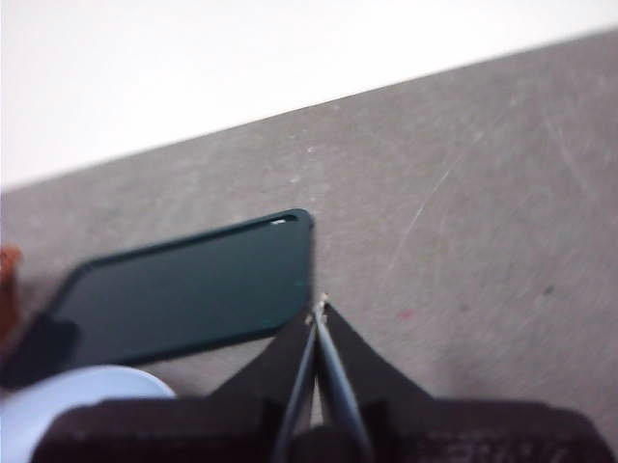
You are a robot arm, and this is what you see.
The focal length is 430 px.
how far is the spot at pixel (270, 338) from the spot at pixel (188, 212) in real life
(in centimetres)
26.2 centimetres
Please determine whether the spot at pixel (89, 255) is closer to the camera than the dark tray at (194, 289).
no
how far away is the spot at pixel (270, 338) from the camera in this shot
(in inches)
12.2 inches
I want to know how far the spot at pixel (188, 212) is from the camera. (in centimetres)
52.1 centimetres
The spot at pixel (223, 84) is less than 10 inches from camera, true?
no
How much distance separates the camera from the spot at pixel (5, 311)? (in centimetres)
39.3 centimetres
